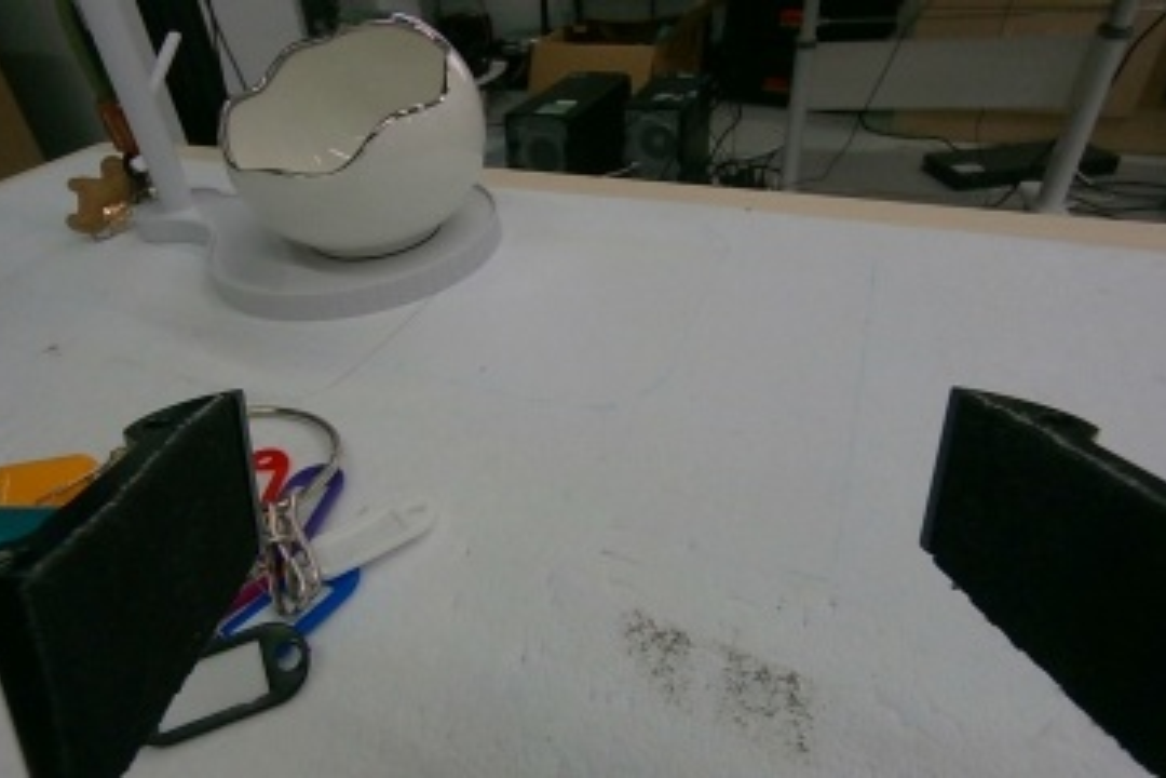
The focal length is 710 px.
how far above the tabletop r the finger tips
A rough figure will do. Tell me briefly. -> The tool tip's height over the tabletop is 4 in.
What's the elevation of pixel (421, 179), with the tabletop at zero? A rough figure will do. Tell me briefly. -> Pixel (421, 179) is 2 in above the tabletop.
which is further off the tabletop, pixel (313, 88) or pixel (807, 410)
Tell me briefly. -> The one that's higher is pixel (313, 88).
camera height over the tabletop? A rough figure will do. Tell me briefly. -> The lens's height over the tabletop is 7 in.
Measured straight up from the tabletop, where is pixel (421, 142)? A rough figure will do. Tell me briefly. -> Relative to the tabletop, the height of pixel (421, 142) is 3 in.
